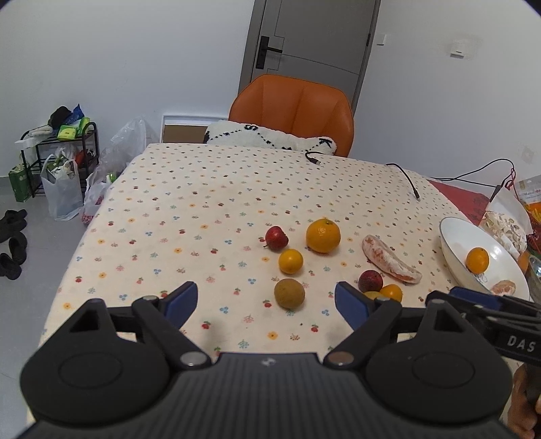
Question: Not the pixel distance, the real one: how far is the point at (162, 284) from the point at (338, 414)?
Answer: 19.9 centimetres

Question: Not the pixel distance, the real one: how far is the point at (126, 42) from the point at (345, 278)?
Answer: 180.5 centimetres

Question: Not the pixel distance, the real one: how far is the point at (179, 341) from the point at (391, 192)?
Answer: 50.3 centimetres

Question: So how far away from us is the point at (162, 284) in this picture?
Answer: 20.6 centimetres

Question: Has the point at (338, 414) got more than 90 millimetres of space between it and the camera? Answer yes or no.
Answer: no

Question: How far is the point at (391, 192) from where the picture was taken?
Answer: 47.1 centimetres

